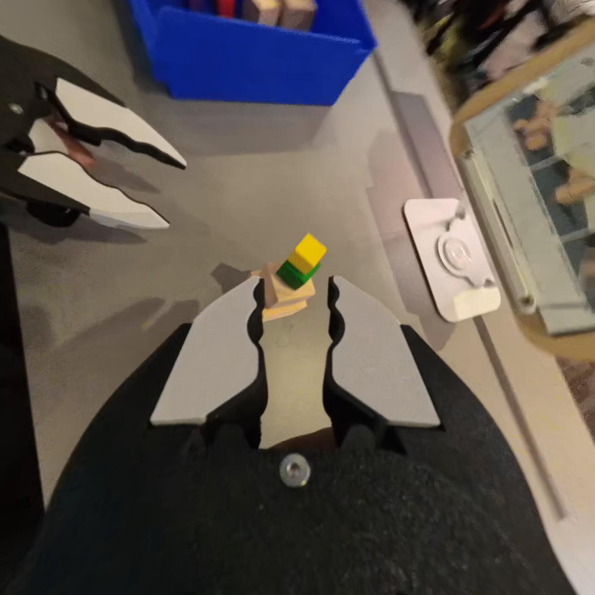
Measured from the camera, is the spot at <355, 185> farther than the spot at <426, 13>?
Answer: No.
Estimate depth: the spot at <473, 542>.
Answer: 4.1cm.
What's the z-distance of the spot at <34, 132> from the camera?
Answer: 18.1cm.
